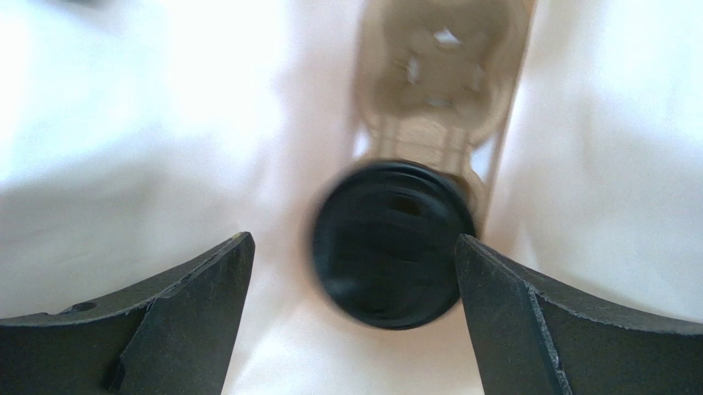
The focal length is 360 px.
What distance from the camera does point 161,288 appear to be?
0.09 metres

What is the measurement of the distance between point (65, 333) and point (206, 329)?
0.05m

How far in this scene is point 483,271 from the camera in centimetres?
11.7

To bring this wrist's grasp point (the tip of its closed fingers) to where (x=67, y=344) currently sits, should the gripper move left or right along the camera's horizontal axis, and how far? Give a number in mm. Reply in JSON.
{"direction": "left", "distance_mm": 43}

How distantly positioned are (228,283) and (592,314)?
10.2cm

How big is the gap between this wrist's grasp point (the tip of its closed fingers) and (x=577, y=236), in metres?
0.19

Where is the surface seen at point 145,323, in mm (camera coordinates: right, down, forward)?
(-44, 25, 73)

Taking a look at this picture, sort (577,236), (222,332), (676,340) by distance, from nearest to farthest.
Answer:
1. (676,340)
2. (222,332)
3. (577,236)

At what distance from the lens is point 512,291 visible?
9.5 cm

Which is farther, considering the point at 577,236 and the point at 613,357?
the point at 577,236

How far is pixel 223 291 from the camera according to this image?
116 millimetres

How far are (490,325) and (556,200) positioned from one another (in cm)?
17.6

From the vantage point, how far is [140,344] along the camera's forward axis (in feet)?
0.24

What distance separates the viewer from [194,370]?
0.10 m

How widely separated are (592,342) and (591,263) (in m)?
0.23

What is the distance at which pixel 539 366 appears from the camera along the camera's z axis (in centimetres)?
8.2

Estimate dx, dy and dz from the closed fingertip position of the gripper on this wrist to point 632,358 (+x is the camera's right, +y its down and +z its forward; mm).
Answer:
(43, 5, -95)

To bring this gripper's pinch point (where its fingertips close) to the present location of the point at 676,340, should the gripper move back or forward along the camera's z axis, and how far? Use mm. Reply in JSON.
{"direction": "back", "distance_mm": 102}

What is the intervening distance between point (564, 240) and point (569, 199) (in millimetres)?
30

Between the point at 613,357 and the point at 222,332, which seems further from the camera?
the point at 222,332

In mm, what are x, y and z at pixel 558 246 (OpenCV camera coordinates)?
(145, 33, 254)

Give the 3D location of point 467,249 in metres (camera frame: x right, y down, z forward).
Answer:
(0.042, 0.018, 0.135)

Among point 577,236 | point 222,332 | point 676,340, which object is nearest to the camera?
point 676,340

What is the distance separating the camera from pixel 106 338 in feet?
0.20

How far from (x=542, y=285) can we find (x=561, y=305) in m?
0.02

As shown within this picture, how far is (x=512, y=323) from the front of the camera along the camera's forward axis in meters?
0.10

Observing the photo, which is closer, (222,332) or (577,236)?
(222,332)
